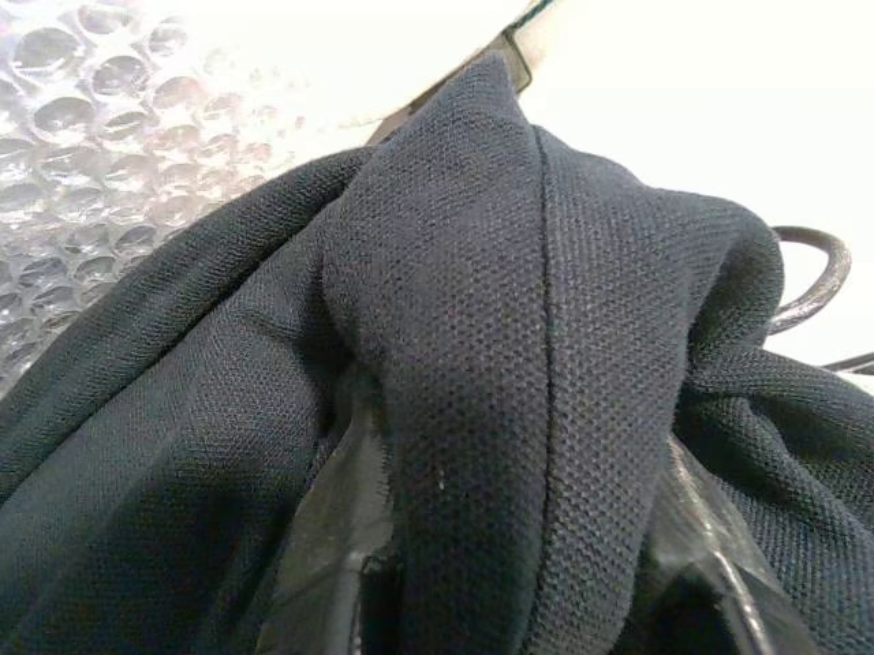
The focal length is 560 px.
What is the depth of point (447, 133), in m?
0.076
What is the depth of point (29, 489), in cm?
10.1
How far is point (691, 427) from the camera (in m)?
0.085
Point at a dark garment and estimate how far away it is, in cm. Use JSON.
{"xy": [551, 313], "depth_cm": 5.5}
